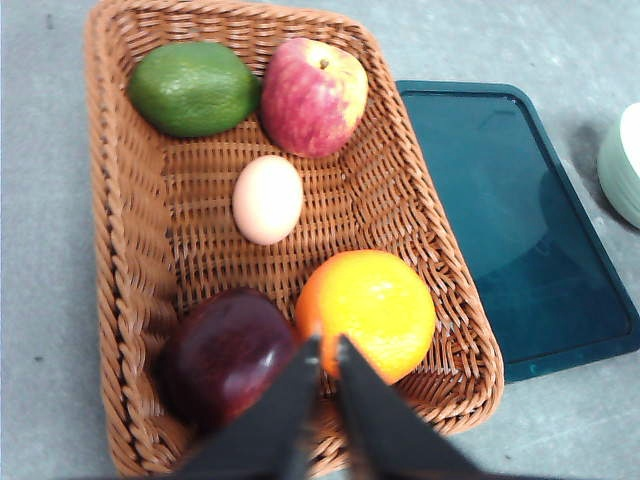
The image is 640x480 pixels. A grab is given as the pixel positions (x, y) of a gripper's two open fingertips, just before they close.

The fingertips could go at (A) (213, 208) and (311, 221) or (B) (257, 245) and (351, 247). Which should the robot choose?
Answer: A

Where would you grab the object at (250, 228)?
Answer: [[214, 206], [310, 216]]

